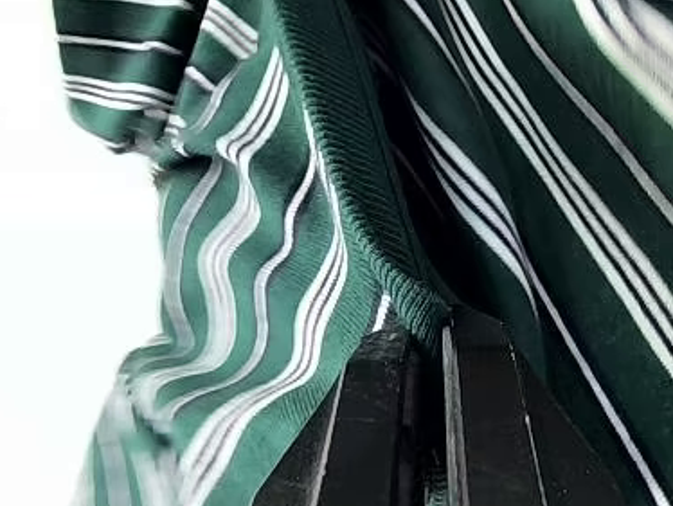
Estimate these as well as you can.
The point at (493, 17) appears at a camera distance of 14 cm.
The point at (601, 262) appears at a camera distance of 11 cm.
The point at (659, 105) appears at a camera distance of 11 cm.
